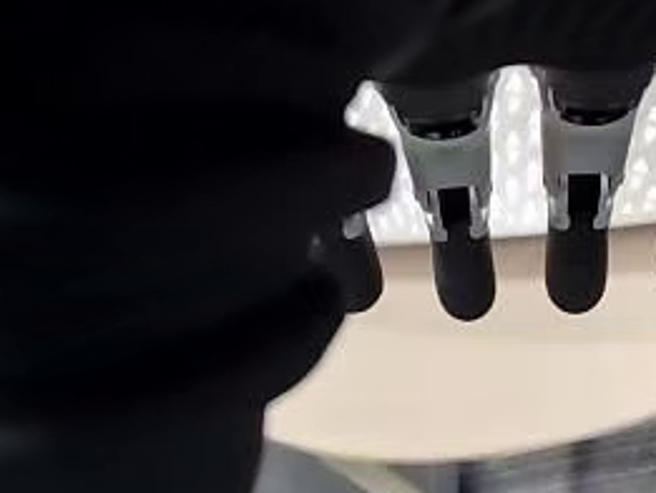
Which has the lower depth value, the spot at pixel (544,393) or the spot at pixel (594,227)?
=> The spot at pixel (594,227).
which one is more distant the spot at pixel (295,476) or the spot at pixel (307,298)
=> The spot at pixel (295,476).
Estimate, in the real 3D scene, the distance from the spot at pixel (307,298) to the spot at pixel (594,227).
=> Roughly 4.6 in.
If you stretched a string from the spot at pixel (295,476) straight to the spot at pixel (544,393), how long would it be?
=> Roughly 12.3 in.
